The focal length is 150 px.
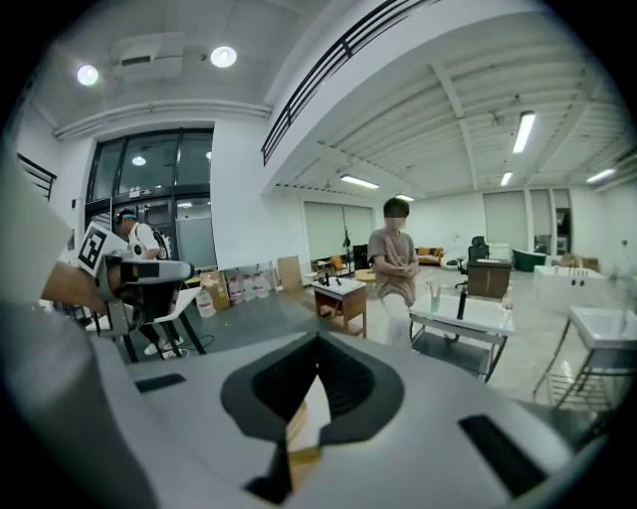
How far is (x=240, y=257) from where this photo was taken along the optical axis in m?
3.291

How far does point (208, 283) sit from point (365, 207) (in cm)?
571.6

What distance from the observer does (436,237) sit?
4635mm

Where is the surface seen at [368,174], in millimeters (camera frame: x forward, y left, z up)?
(3260, -1169, 1990)

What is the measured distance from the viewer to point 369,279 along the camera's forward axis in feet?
9.676

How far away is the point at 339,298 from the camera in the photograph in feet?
5.265

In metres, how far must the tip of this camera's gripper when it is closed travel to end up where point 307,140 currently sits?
2.195

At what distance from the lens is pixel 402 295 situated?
1.074m

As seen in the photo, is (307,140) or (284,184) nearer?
(307,140)

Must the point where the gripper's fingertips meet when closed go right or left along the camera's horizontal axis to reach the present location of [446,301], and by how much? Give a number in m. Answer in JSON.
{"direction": "right", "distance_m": 0.977}

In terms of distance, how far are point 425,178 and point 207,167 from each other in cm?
580.4

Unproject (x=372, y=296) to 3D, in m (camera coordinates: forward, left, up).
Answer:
(3.050, -1.119, -0.850)

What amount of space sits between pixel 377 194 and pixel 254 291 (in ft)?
16.541

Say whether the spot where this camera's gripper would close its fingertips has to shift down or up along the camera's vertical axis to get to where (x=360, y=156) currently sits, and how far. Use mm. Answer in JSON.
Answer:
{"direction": "up", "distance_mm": 2009}

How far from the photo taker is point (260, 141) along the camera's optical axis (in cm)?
331.9

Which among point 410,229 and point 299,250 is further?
point 410,229

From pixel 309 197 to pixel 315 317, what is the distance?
3.410 metres

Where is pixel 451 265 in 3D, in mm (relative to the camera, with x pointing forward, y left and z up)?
(3917, -4202, -288)

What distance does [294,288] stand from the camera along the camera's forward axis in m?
3.921

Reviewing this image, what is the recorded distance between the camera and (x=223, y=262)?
10.167 feet

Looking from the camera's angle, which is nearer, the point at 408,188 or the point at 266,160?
the point at 266,160

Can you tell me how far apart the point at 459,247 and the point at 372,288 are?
12.021ft

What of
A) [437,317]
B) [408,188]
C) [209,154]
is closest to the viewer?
[437,317]

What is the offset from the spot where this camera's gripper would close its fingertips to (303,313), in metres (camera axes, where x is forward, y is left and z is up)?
(2.104, 0.255, -0.817)

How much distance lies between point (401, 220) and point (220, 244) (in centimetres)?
351.2

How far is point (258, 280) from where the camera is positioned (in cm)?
301.8

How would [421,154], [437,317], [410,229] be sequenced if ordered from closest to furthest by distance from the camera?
[437,317]
[421,154]
[410,229]
